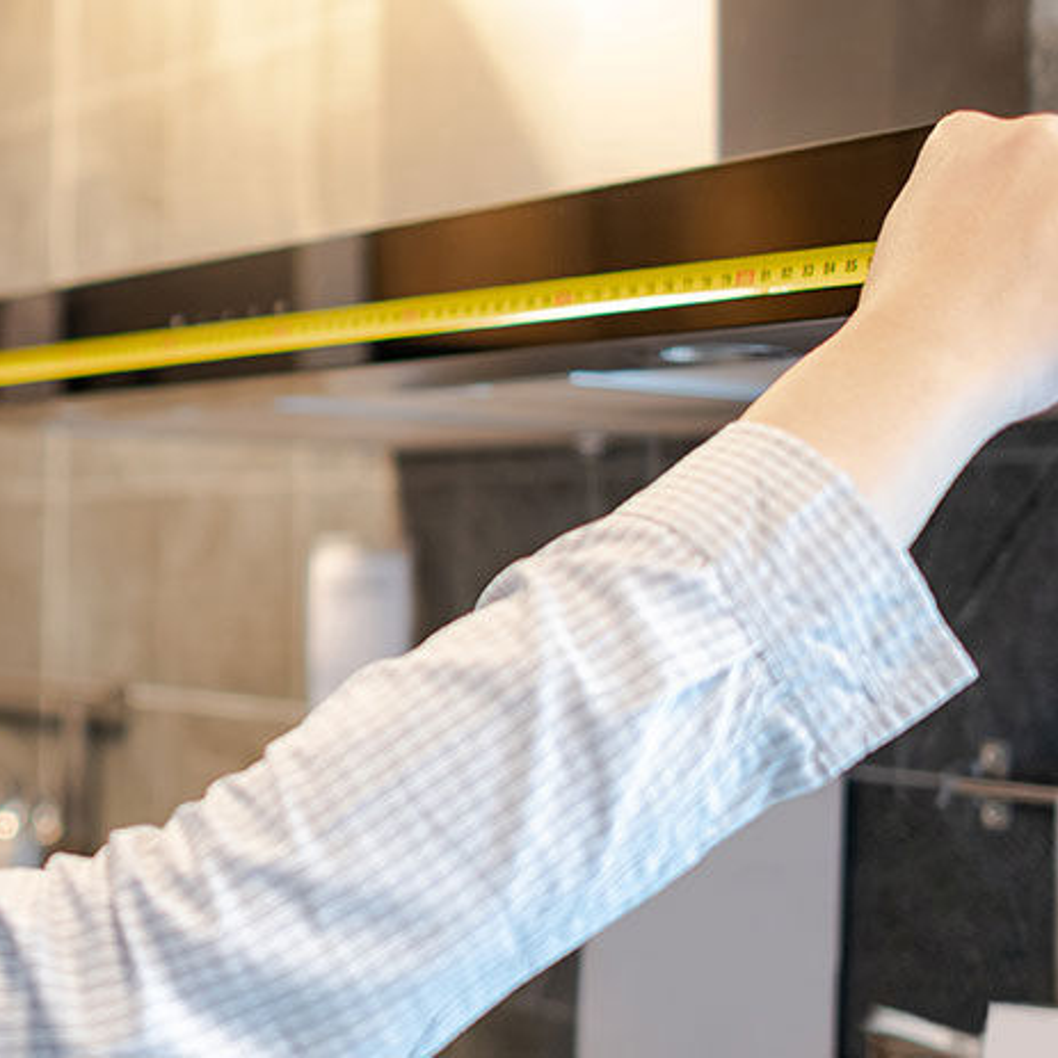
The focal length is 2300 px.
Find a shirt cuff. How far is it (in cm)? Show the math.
Position in the image: (814, 588)
Edge pixels: (704, 446), (915, 720)
Apparent span = sqrt((915 - 704)^2 + (720 - 446)^2) = 346 px
Actual span ≈ 10.7 cm
Distance = focal length * actual span / apparent span = 2300 * 10.7 / 346 = 71.1 cm
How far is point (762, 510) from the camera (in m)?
0.713
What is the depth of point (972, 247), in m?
0.727
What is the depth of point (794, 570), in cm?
70.8
